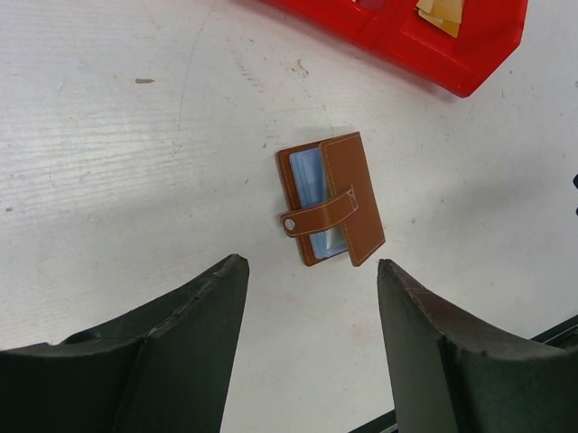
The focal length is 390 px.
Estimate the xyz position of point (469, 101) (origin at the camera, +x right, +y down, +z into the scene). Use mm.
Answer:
(199, -127, 414)

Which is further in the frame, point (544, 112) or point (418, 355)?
point (544, 112)

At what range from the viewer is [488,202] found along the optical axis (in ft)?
1.426

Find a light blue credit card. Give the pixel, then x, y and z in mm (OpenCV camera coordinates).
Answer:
[307,174], at (16, -34, 321)

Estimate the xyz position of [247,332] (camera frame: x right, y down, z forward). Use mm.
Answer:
(-34, 99, 336)

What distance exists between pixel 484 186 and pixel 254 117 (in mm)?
277

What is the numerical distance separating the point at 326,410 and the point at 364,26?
1.139 ft

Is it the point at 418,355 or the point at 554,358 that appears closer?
the point at 554,358

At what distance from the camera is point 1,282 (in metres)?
0.271

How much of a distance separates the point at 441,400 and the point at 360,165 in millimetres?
288

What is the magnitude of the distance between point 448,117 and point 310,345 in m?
0.274

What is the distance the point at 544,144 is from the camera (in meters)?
0.466

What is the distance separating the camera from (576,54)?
0.480 meters

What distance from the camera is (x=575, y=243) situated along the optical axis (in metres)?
0.504

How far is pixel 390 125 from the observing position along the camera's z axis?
0.378m

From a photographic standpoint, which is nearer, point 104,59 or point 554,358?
point 554,358

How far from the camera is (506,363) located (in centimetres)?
4.2

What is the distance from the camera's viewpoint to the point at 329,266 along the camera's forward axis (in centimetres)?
36.1

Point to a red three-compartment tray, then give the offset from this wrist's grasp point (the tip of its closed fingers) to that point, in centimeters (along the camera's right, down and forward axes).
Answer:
(449, 68), offset (14.0, -15.6, 20.0)
